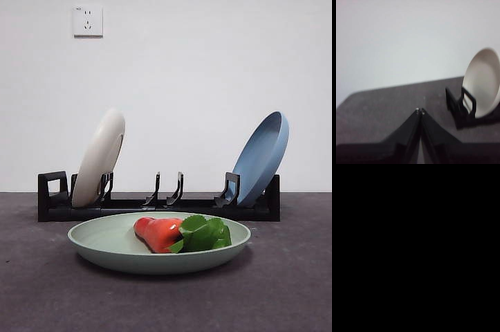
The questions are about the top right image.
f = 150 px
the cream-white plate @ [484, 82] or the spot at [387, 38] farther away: the spot at [387, 38]
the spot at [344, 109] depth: 66.5 centimetres
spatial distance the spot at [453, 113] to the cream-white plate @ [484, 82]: 13.3 centimetres
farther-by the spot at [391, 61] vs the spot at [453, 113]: 32.3 centimetres
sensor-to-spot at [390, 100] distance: 68.2 centimetres
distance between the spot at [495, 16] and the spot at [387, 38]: 53.4 centimetres
